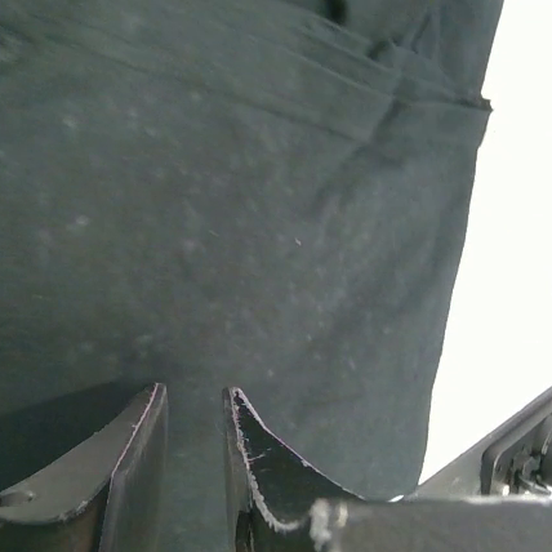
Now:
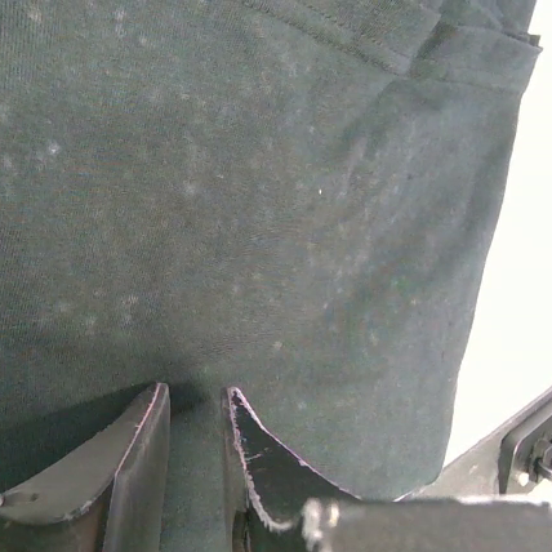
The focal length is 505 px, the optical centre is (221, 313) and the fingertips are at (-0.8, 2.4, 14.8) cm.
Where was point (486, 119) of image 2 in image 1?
[445, 172]
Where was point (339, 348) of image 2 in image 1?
[323, 374]
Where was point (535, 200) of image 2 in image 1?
[501, 234]
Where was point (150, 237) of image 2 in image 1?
[158, 286]
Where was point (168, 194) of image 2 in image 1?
[172, 250]
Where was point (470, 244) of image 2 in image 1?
[436, 279]
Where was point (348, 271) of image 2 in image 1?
[328, 306]
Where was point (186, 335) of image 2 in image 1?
[191, 367]
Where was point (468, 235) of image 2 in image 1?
[434, 271]
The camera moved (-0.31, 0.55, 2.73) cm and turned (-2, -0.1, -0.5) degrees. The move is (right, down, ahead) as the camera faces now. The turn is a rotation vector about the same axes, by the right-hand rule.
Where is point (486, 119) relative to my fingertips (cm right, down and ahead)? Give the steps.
In image 1: (445, 172)
Lens distortion: small
Without the rotation = (445, 172) rotated by (2, 0.1, 0.5) degrees = (450, 155)
Disparity in x = 450 − 486 = -36 px
Pixels from centre = 450 − 221 = 229 px
Depth = (focal length × move right − pixels from centre × move ahead) / disparity = (505 × (-0.31) − 229 × 2.73) / (-36) = (-156.55 − 625.17) / (-36) = -781.72 / (-36) = 21.7 cm
Right of the camera ≈ 11.6 cm
Down from the camera ≈ -8.5 cm
Offset = (right, down, depth) − fingertips = (11.6, -8.5, 21.7) − (-0.8, 2.4, 14.8) = (12.4, -10.9, 6.9) cm
Between the fingers? no
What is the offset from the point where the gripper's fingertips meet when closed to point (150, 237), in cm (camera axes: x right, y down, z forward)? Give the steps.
In image 1: (158, 286)
Lens distortion: small
Without the rotation = (158, 286) rotated by (2, 0.1, 0.5) degrees = (159, 268)
Disparity in y = 268 − 237 = 31 px
Pixels from centre = 268 − 313 = -45 px
Depth = (focal length × move down − pixels from centre × move ahead) / disparity = (505 × 0.55 − (-45) × 2.73) / 31 = (277.75 − (-122.85)) / 31 = 400.6 / 31 = 12.9 cm
Right of the camera = (x − centre x) × depth / focal length = (150 − 221) × 12.9 / 505 = -1.8 cm
Down from the camera = (y − centre y) × depth / focal length = (237 − 313) × 12.9 / 505 = -1.9 cm
Offset = (right, down, depth) − fingertips = (-1.8, -1.9, 12.9) − (-0.8, 2.4, 14.8) = (-1.0, -4.3, -1.9) cm
Between the fingers? no
